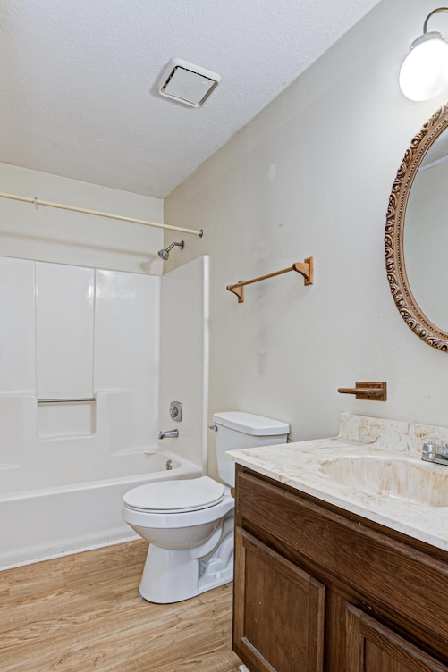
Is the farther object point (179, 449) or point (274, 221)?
point (179, 449)

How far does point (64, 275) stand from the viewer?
2832 mm

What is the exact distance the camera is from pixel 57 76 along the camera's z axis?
1878 millimetres

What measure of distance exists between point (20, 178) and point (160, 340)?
1422mm

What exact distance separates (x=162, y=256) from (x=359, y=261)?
182 cm

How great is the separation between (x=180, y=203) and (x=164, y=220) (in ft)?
1.01

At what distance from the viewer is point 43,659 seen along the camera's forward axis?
1376mm

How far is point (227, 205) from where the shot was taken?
7.79 feet

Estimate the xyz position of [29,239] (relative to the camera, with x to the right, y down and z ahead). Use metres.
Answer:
(-1.30, -0.64, 2.75)

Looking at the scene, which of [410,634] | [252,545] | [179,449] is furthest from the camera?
[179,449]

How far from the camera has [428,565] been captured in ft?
2.25

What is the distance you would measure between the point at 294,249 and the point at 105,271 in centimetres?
165

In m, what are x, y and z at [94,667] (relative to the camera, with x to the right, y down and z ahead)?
(-0.45, 1.16, 1.34)

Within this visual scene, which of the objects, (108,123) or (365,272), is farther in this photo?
(108,123)

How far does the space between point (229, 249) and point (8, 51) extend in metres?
1.28

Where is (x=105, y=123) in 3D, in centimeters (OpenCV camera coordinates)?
(-63, -111, 222)

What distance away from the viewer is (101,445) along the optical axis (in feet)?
9.30

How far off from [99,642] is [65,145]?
2.51m

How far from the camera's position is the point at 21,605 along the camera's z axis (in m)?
1.69

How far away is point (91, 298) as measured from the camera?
115 inches

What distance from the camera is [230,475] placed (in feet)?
6.11

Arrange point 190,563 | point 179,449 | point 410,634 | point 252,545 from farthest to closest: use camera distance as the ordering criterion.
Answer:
point 179,449, point 190,563, point 252,545, point 410,634
